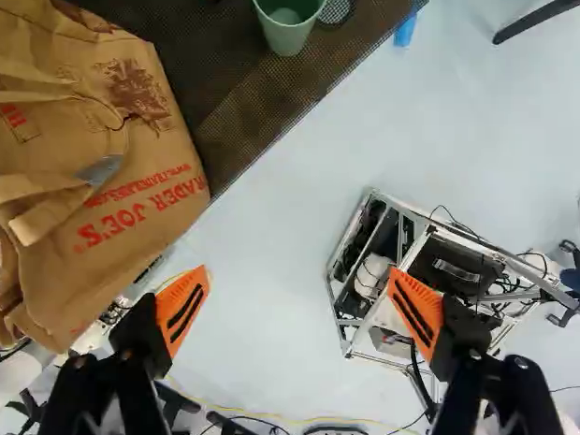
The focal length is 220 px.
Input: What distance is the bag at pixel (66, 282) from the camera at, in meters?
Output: 0.215 m.
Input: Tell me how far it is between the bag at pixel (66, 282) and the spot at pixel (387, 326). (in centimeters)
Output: 78.7 cm.
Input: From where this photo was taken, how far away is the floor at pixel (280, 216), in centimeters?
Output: 116.3 cm.
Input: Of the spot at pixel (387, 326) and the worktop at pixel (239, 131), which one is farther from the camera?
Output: The spot at pixel (387, 326).
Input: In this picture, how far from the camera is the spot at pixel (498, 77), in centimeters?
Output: 92.3 cm.
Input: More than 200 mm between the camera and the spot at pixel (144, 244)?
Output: Yep.
